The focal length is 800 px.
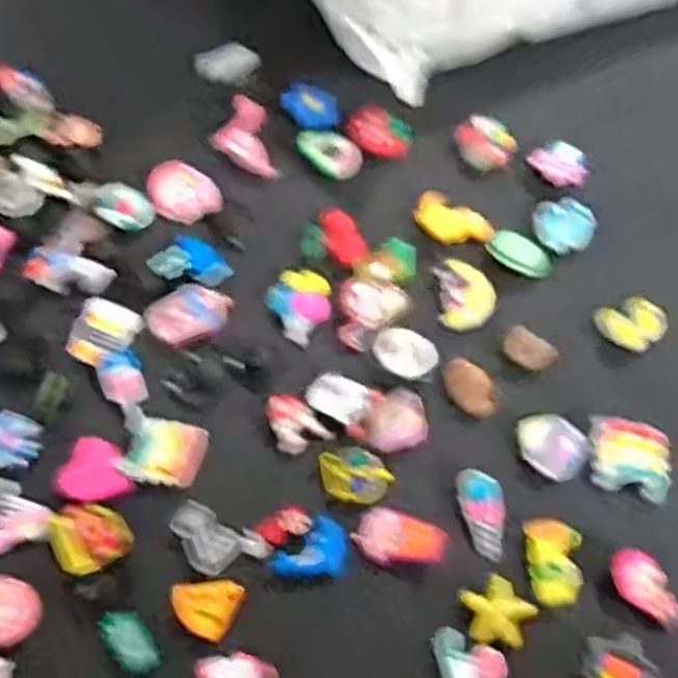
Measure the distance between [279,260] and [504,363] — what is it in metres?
0.11

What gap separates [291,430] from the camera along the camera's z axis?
13.49 inches

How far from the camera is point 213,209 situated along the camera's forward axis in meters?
0.39

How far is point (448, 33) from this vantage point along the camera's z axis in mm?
390

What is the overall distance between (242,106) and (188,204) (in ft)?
0.19

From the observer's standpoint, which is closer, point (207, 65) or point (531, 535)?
point (531, 535)

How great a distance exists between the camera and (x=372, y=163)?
1.338 feet

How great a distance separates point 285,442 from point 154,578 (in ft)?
0.26

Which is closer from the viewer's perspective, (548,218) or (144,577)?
(144,577)

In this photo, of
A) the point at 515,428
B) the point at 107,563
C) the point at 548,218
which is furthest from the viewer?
the point at 548,218

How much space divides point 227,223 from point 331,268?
0.06 meters

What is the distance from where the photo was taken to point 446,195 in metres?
0.40

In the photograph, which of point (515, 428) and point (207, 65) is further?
point (207, 65)

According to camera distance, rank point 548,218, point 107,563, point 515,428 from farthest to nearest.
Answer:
point 548,218 > point 515,428 > point 107,563

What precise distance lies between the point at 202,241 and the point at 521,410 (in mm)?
166

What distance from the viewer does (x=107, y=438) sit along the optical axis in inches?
13.34

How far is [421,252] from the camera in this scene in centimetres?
38.8

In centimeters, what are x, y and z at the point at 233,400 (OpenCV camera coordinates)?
(-4.7, 2.8, 35.3)

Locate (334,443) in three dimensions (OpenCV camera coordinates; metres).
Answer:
(-0.002, 0.046, 0.342)

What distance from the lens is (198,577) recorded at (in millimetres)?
315

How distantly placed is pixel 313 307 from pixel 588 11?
0.679ft

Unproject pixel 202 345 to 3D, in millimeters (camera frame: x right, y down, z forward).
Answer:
(-62, 4, 362)

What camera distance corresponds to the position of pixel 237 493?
33.3 cm
